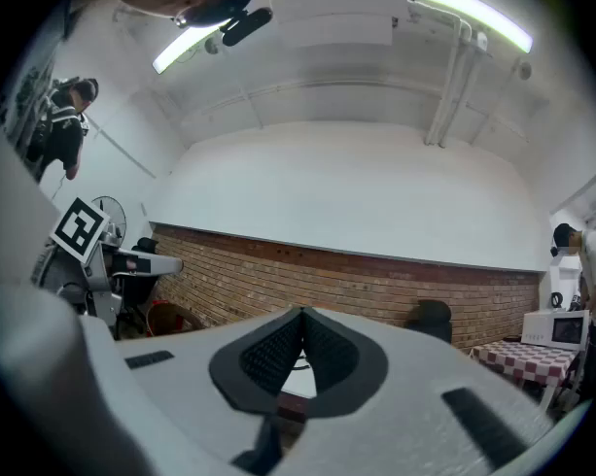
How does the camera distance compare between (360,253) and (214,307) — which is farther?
(214,307)

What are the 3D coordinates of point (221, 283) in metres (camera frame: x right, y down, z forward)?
(-0.710, 0.418, 1.242)

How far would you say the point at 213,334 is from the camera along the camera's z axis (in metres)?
0.07

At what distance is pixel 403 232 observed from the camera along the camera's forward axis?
90.4 cm

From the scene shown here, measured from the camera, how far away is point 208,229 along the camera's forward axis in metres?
1.33

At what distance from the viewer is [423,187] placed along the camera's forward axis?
971mm

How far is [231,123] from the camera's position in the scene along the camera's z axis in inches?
72.51

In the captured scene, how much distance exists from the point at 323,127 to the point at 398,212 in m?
1.34

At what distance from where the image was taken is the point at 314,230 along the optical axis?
3.514 ft

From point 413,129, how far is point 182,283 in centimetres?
320.5

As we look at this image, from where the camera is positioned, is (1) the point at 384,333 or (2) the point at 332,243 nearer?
(1) the point at 384,333

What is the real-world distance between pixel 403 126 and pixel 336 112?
0.83m

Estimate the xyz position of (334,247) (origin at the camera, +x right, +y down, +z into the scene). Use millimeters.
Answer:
(255, 64, 992)

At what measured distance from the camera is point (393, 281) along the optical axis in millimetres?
935

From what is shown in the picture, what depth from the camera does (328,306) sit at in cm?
98.7

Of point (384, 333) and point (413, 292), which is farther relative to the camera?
point (413, 292)

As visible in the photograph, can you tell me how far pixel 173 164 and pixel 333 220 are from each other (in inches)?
127.25
